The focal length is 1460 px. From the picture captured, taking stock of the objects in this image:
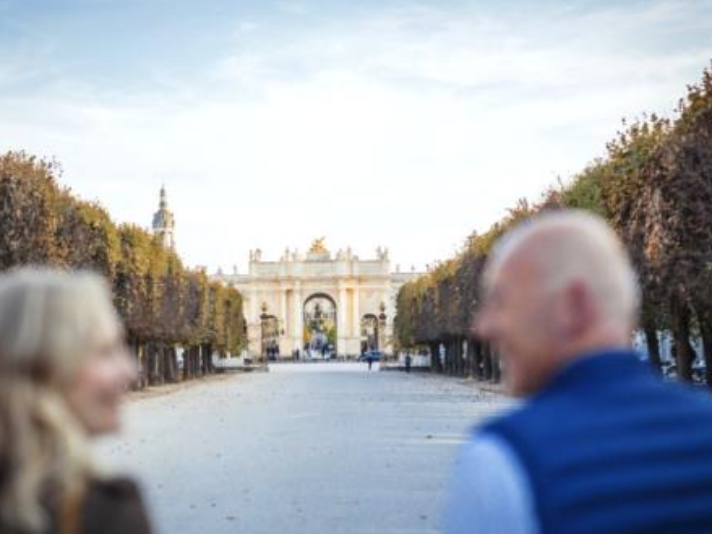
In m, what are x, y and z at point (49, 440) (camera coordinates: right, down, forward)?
(-0.56, 0.32, 2.65)

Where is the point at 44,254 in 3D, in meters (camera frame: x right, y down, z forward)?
(-8.29, -0.35, 38.87)

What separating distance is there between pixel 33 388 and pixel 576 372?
42.1 inches

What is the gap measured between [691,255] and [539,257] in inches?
1193

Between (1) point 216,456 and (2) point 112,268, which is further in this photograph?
(2) point 112,268

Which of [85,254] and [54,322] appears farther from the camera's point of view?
[85,254]

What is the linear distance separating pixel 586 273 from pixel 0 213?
36.5m

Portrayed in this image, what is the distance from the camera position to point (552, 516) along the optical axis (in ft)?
8.99

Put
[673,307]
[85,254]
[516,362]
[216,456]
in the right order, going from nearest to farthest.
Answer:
[516,362], [216,456], [673,307], [85,254]

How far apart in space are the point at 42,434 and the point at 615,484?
107 cm

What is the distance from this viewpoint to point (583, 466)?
2.77 meters

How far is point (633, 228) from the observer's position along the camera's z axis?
35989 mm

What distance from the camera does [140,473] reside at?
68.9 ft

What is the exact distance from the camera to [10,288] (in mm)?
2728

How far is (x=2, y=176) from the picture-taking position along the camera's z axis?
127 ft

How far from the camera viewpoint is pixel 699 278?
1252 inches

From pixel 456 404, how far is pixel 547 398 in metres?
42.7

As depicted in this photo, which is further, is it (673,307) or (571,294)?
(673,307)

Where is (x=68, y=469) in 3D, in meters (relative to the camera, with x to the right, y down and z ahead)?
(-0.51, 0.36, 2.62)

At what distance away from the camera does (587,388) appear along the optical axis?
115 inches

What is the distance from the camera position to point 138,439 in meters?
29.0

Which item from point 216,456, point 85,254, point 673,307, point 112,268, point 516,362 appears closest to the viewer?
point 516,362

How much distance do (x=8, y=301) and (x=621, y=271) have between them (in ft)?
4.10
